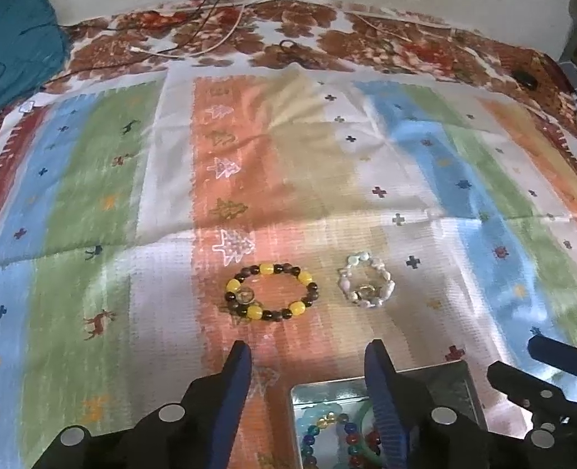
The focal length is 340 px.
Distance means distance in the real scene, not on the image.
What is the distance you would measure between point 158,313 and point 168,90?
0.425m

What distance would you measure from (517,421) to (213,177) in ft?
1.430

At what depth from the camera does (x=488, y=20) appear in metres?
0.855

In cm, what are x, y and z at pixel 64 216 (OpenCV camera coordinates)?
(-27.3, -2.9, 35.4)

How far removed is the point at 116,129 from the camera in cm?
46.8

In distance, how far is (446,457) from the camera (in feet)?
0.186

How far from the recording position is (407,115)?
0.577 metres

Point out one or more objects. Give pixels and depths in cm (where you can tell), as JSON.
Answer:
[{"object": "pale stone bracelet", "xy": [365, 281]}, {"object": "yellow-and-brown bead bracelet", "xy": [270, 290]}, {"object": "floral bedspread", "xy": [301, 28], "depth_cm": 75.8}, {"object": "multicoloured bead bracelet", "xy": [320, 446]}, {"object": "striped cloth", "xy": [89, 211], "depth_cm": 36.2}, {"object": "metal tin", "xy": [451, 378], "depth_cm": 22.3}]

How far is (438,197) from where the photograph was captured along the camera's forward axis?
43.7cm

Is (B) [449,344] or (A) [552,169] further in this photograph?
(A) [552,169]

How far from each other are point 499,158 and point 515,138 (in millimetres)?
146

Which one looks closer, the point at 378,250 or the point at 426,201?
the point at 378,250

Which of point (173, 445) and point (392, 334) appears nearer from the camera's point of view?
point (173, 445)

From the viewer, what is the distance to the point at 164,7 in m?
0.757

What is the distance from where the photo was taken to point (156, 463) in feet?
0.192

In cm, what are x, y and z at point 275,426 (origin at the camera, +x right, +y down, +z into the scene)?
(-1.2, 15.3, 24.3)

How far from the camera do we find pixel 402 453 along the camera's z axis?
65 millimetres

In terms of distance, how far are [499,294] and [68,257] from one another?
0.488 metres
